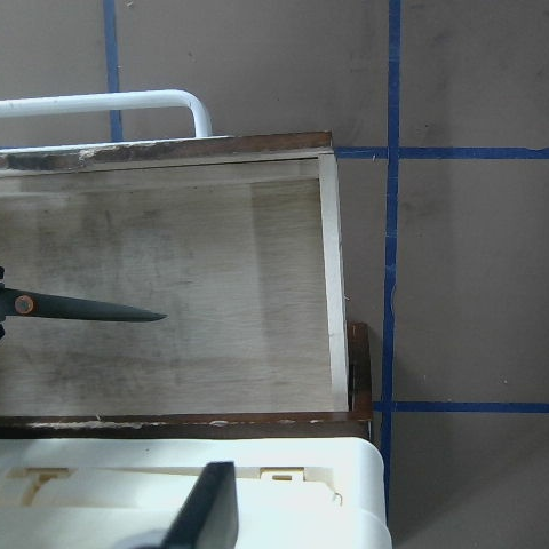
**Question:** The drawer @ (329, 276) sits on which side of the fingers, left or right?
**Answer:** With the gripper as reference, the drawer @ (329, 276) sits to the left.

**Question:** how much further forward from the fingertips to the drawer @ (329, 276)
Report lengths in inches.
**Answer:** Along where the gripper points, the separation between its tips and the drawer @ (329, 276) is 6.6 inches.

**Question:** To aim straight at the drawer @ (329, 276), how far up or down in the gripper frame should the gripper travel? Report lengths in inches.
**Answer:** Aligning the fingers with the drawer @ (329, 276), as seen in the wrist camera, takes a vertical move of 1.6 inches up.

